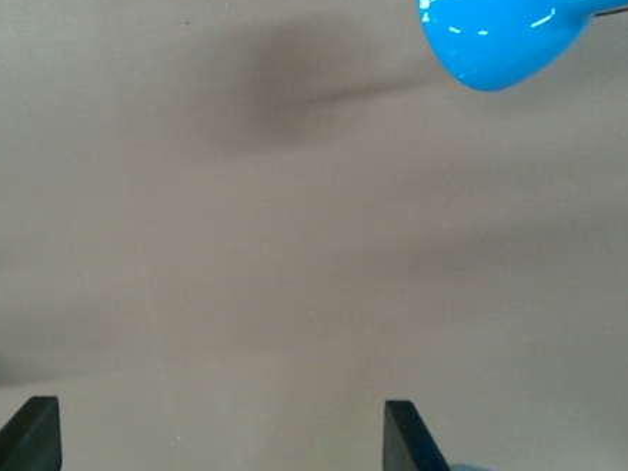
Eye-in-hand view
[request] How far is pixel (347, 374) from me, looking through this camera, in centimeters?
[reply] 65.0 centimeters.
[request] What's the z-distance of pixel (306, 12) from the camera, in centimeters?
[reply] About 52.5 centimeters.
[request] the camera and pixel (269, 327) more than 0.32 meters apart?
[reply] yes
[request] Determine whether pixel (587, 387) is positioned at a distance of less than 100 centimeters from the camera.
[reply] yes
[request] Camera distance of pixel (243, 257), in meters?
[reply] About 0.593 meters.
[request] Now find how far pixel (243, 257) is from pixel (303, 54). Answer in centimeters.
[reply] About 21.9 centimeters, straight-line.
